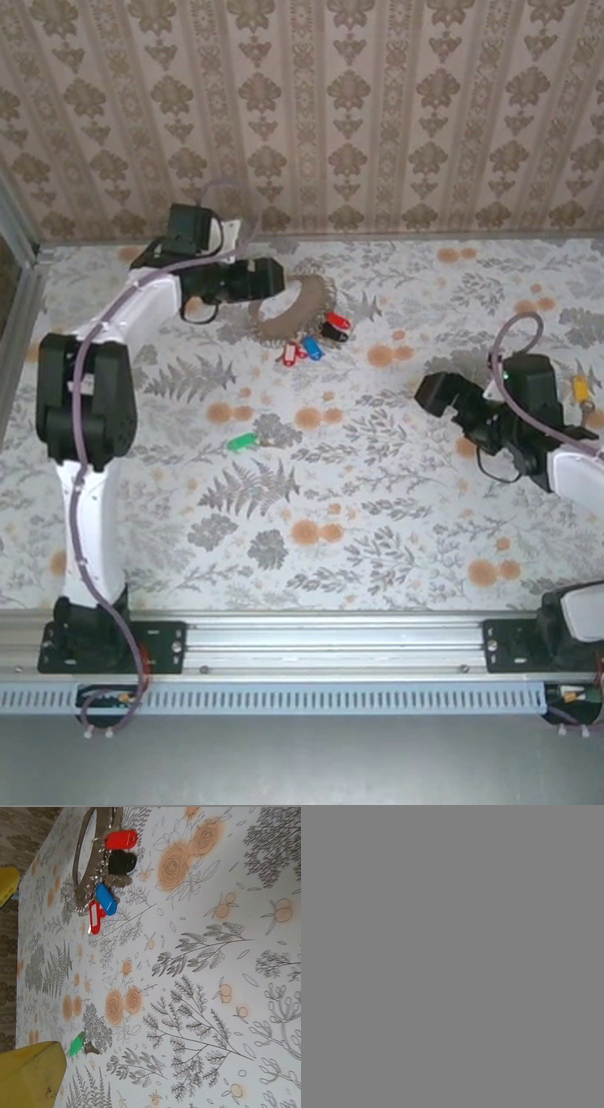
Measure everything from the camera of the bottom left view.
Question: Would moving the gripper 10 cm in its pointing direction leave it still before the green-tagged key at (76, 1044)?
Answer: Yes

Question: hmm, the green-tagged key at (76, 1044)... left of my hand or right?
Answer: Left

